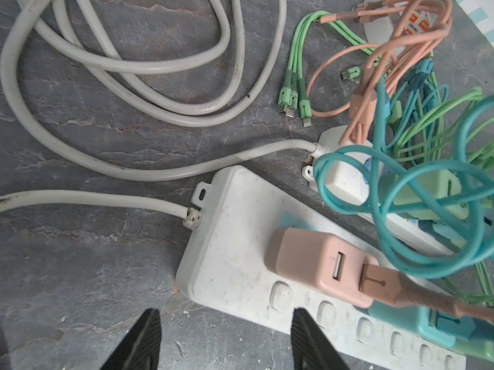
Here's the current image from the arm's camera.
how far the shorter power strip seen at <225, 279> from gripper fingers
Report lengths in millimeters. -> Roughly 40 mm
